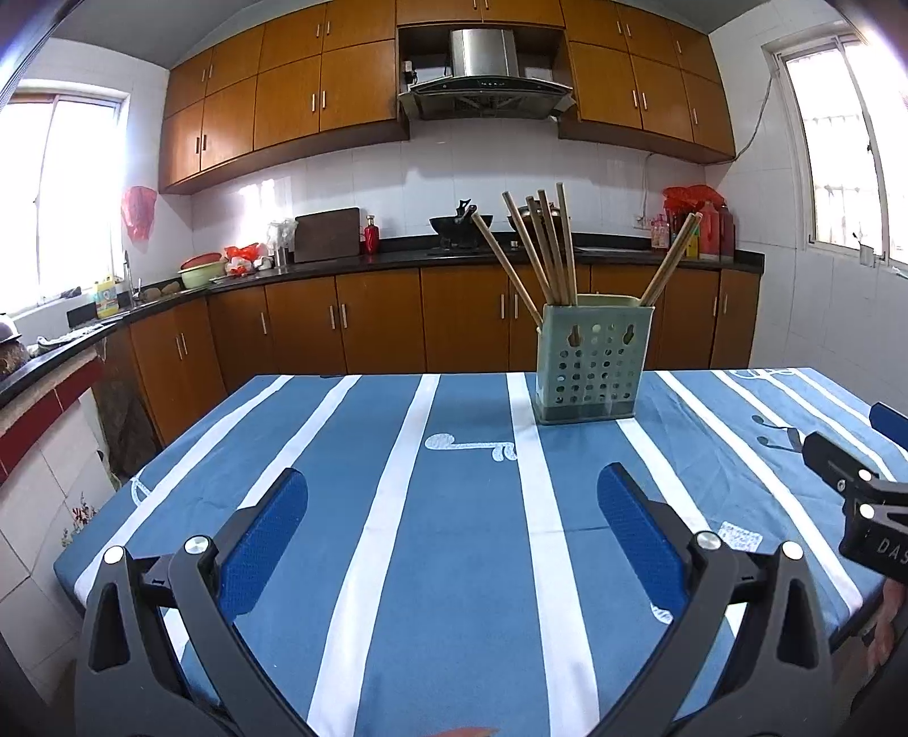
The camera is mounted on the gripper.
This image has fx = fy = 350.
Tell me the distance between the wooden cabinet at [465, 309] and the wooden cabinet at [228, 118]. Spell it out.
One hundred seventy-eight centimetres

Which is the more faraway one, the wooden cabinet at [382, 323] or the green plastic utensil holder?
The wooden cabinet

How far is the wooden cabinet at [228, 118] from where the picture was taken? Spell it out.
One hundred twenty-nine centimetres

